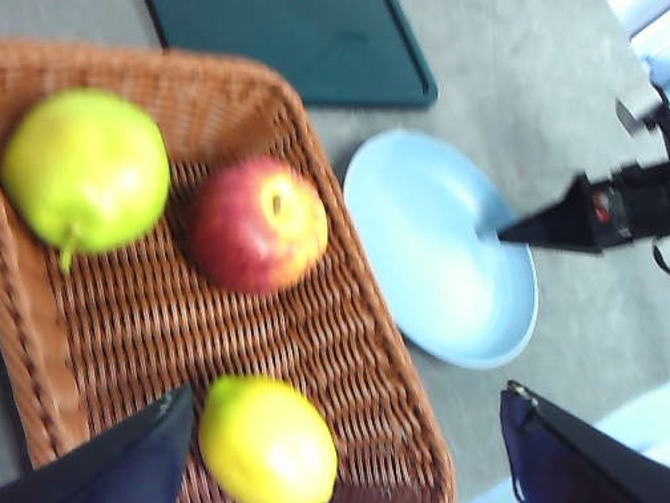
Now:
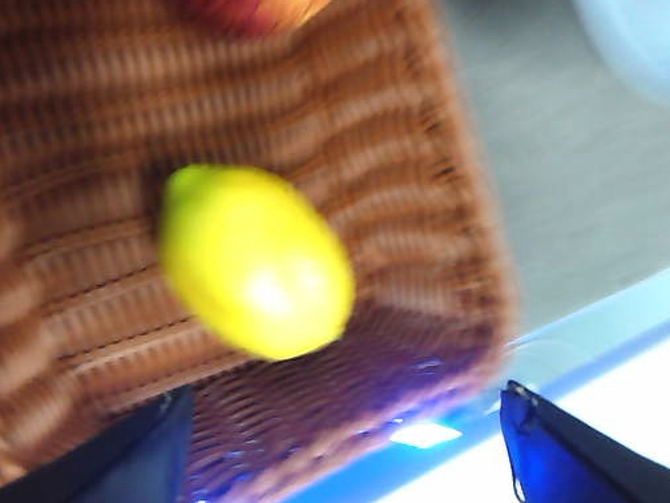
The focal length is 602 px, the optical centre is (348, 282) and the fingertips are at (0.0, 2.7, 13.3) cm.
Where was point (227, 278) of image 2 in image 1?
[255, 449]
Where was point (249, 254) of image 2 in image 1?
[271, 432]
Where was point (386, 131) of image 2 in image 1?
[351, 347]
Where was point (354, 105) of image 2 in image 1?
[328, 331]
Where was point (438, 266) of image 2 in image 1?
[393, 443]
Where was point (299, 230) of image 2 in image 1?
[303, 415]
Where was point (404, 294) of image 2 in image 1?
[371, 471]
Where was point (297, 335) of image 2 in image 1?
[302, 495]
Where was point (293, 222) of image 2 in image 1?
[298, 410]
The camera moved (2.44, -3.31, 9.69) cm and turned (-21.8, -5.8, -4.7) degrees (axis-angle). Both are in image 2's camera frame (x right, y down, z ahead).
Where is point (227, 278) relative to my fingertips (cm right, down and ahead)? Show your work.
In image 1: (255, 449)
Lens distortion: small
Corrected for the turn = (255, 449) rotated by (21.8, 5.8, 4.7) degrees = (316, 210)
Shift in x = 316 - 227 = 89 px
Pixels from centre = 316 - 348 = -32 px
Depth = (focal length · move right - pixels from centre · move ahead) / shift = (602 · 2.44 - (-32) · 9.69) / 89 = (1468.88 - (-310.08)) / 89 = 1778.96 / 89 = 20.0 cm
Right of the camera = (x - centre x) · depth / focal length = (227 - 348) · 20.0 / 602 = -4.0 cm
Down from the camera = (y - centre y) · depth / focal length = (278 - 282) · 20.0 / 602 = -0.1 cm
From the fingertips = (right, down, depth) - fingertips = (-4.0, -0.1, 20.0) - (0.0, 2.7, 13.3) = (-4.0, -2.8, 6.7) cm
Would closing now pinch that exact spot? no
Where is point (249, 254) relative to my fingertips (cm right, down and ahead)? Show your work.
In image 1: (271, 432)
Lens distortion: small
Corrected for the turn = (271, 432) rotated by (21.8, 5.8, 4.7) degrees = (332, 195)
Shift in x = 332 - 249 = 83 px
Pixels from centre = 332 - 348 = -16 px
Depth = (focal length · move right - pixels from centre · move ahead) / shift = (602 · 2.44 - (-16) · 9.69) / 83 = (1468.88 - (-155.04)) / 83 = 1623.92 / 83 = 19.6 cm
Right of the camera = (x - centre x) · depth / focal length = (249 - 348) · 19.6 / 602 = -3.2 cm
Down from the camera = (y - centre y) · depth / focal length = (254 - 282) · 19.6 / 602 = -0.9 cm
From the fingertips = (right, down, depth) - fingertips = (-3.2, -0.9, 19.6) - (0.0, 2.7, 13.3) = (-3.2, -3.6, 6.3) cm
Would closing now pinch that exact spot? no
